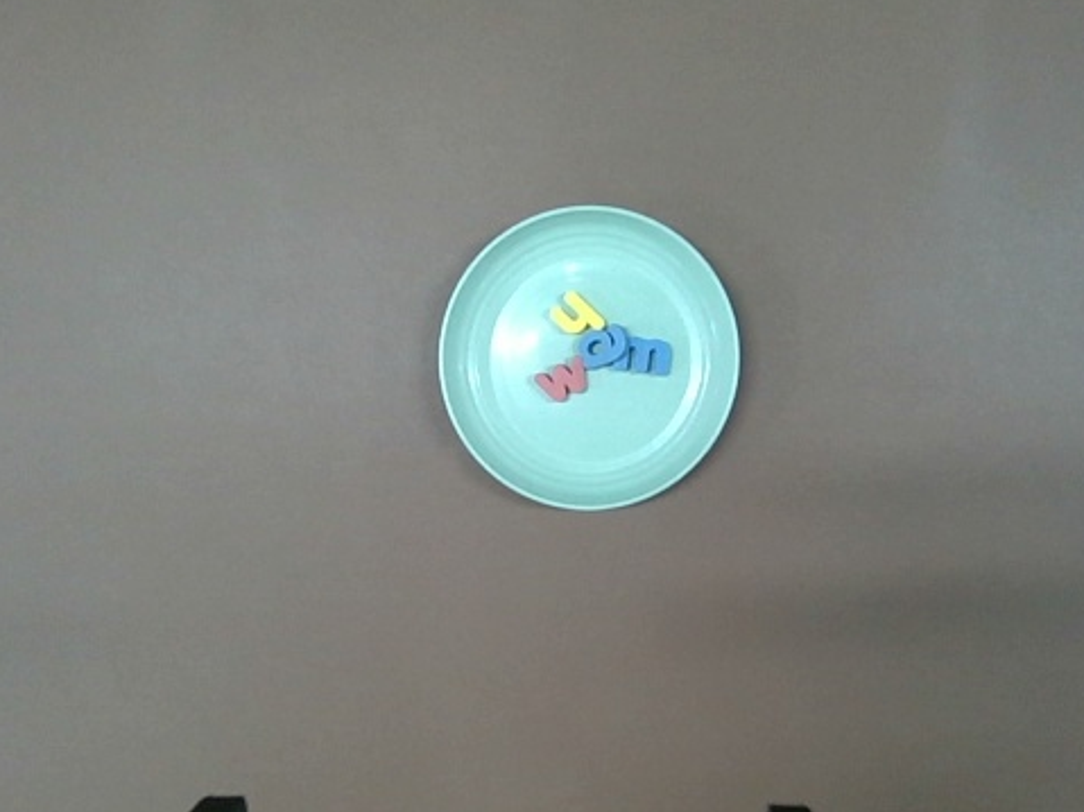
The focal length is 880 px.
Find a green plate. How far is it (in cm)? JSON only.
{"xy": [598, 433], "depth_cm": 60.8}
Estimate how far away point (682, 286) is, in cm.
58.5
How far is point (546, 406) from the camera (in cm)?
60.7
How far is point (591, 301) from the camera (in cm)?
59.5
